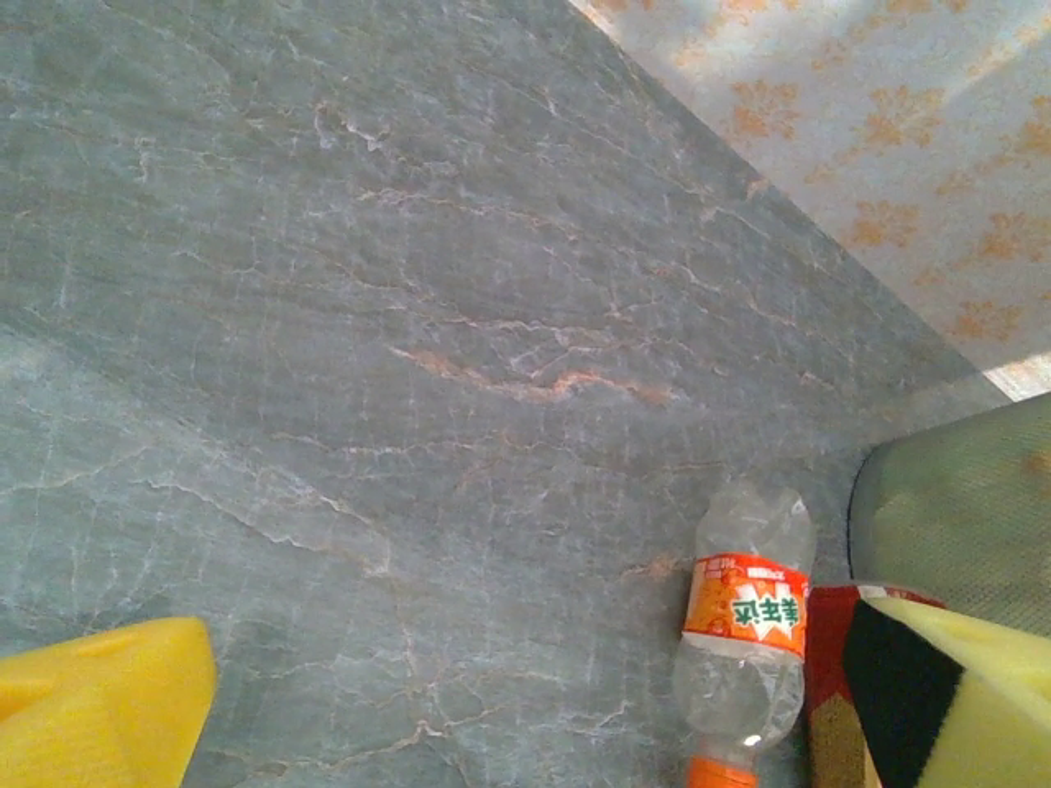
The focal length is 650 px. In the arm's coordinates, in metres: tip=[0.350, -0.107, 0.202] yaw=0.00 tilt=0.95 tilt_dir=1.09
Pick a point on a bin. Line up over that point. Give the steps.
Bin: pixel (959, 503)
Where the gripper would land: (263, 634)
Gap right in the image ≈ 0.376 m
Gap up in the image ≈ 0.072 m
Image right, in the arm's axes = (cos(yaw), sin(yaw)) = (cos(0.00), sin(0.00)) = (1.000, 0.000)
Image up, in the arm's axes = (-sin(yaw), cos(yaw)) = (0.000, 1.000)
Move = gap right · image right + gap up · image up = 0.376 · (1.000, 0.000) + 0.072 · (0.000, 1.000) = (0.376, 0.072) m
Goal = tip + move = (0.350, -0.107) + (0.376, 0.072) = (0.726, -0.035) m
Distance to move = √(0.376² + 0.072²) = 0.383 m
Lined up already (within 0.02 m)? 0.383 ≥ 0.02, so no
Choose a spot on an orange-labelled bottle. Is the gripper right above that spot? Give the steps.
Orange-labelled bottle: pixel (748, 616)
Where the gripper would land: (263, 634)
Gap right in the image ≈ 0.209 m
Gap up in the image ≈ 0.007 m
Image right, in the arm's axes = (cos(yaw), sin(yaw)) = (cos(0.00), sin(0.00)) = (1.000, 0.000)
Image up, in the arm's axes = (-sin(yaw), cos(yaw)) = (0.000, 1.000)
Move = gap right · image right + gap up · image up = 0.209 · (1.000, 0.000) + 0.007 · (0.000, 1.000) = (0.209, 0.007) m
Goal = tip + move = (0.350, -0.107) + (0.209, 0.007) = (0.559, -0.100) m
Distance to move = √(0.209² + 0.007²) = 0.209 m
Lined up (within 0.02 m)? 0.209 ≥ 0.02, so no
